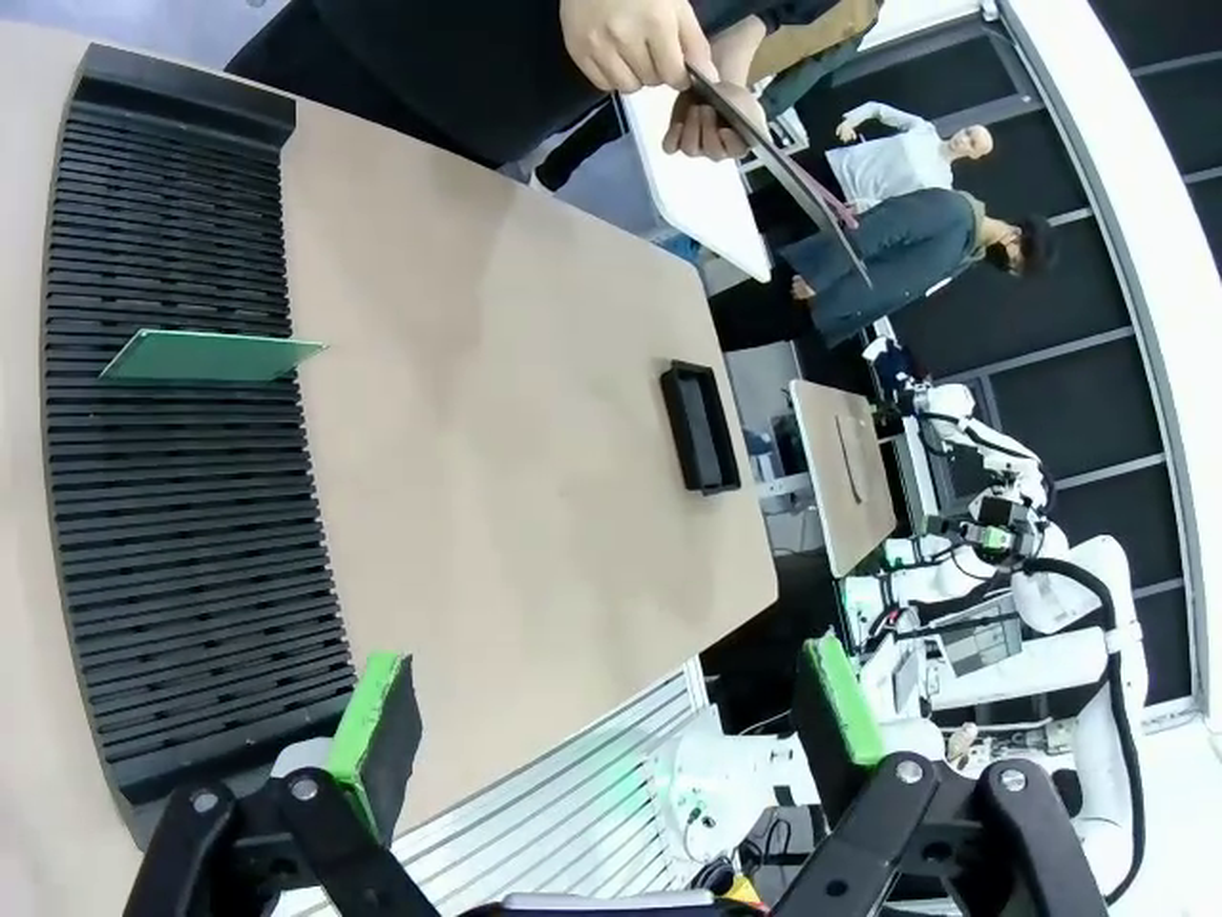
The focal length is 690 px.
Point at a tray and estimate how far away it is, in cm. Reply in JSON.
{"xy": [701, 426], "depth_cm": 99.9}
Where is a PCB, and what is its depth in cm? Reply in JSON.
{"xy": [212, 356], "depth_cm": 34.2}
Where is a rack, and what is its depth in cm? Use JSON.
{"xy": [193, 497], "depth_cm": 34.9}
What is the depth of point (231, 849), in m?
0.084
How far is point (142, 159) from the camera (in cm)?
34.3
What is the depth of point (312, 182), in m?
0.498
